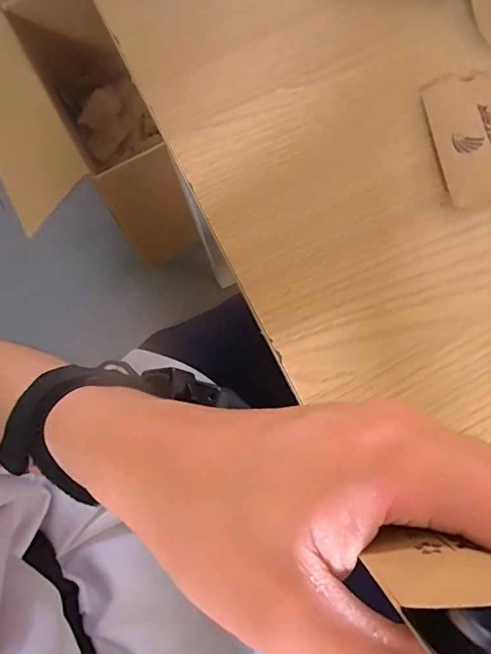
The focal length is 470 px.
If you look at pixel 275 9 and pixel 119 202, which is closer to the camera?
pixel 275 9

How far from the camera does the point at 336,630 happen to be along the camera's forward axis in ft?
0.371

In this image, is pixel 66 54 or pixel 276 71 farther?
pixel 66 54

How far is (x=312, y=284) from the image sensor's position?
0.275 m

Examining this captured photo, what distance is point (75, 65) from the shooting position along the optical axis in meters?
0.970

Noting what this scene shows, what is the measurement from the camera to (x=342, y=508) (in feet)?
0.385

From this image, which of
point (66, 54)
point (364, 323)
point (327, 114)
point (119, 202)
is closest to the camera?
point (364, 323)

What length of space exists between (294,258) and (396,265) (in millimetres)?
61

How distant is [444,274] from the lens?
273 millimetres

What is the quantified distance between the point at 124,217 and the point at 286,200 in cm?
48.8

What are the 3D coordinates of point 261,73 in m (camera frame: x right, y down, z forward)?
(0.011, -0.166, 0.302)

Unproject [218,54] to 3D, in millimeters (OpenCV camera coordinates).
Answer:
(-17, -179, 303)

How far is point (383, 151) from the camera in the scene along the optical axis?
288 mm

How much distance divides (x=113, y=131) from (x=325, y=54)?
763mm

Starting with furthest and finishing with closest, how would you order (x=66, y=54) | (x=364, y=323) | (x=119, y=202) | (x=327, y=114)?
(x=66, y=54)
(x=119, y=202)
(x=327, y=114)
(x=364, y=323)

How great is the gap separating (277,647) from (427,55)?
13.10 inches

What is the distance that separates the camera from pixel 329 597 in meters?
0.116

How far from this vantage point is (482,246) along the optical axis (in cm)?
27.4

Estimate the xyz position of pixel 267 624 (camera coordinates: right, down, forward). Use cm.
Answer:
(0.6, 7.4, 11.7)

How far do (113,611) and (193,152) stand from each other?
308 millimetres

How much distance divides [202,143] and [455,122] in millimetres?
157

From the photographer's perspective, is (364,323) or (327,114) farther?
(327,114)

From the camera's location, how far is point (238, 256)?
0.278m
